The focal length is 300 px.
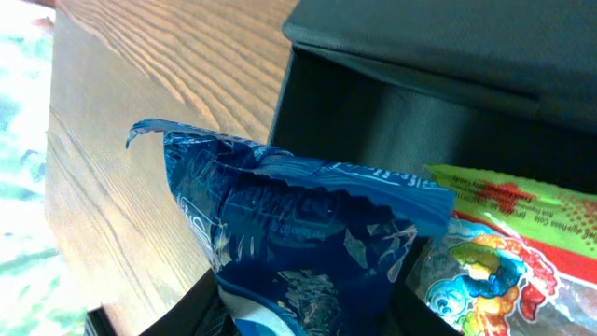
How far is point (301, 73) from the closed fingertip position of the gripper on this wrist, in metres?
0.07

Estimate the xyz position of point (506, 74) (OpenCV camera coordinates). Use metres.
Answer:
(0.051, -0.022, 0.073)

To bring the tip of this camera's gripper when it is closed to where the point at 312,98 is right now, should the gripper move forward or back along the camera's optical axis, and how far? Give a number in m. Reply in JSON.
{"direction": "forward", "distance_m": 0.033}

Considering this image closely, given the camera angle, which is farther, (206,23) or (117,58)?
(117,58)

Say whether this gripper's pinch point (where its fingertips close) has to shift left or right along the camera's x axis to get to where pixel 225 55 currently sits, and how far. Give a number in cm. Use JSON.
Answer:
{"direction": "left", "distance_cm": 5.9}

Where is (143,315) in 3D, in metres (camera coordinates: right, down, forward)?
(-0.199, 0.194, 0.390)

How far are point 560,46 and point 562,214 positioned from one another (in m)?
0.06

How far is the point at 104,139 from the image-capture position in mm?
427

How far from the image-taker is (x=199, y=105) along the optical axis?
28.1 cm

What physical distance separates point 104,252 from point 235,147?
1.623ft

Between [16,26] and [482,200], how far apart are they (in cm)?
98.9

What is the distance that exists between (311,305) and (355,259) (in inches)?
0.54

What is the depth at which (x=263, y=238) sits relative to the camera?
6.4 cm

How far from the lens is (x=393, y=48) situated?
8.8 cm

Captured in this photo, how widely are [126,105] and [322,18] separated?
0.35 metres

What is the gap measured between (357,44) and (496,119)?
86 mm

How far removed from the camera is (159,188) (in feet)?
1.11

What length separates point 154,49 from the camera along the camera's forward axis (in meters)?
0.33

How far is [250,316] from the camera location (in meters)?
0.07

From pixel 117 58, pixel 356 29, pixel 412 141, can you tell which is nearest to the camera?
pixel 356 29

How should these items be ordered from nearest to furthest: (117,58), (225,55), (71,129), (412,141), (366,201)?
(366,201) → (412,141) → (225,55) → (117,58) → (71,129)

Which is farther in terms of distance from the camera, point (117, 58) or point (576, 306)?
point (117, 58)

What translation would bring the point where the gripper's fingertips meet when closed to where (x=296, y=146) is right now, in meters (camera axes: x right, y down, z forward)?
(0.000, -0.044, 0.037)

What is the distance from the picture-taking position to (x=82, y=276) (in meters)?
0.53

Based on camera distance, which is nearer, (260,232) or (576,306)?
(260,232)

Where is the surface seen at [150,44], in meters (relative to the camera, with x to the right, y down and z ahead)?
(-0.159, -0.134, 0.329)

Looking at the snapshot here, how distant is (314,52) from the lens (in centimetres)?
10.5
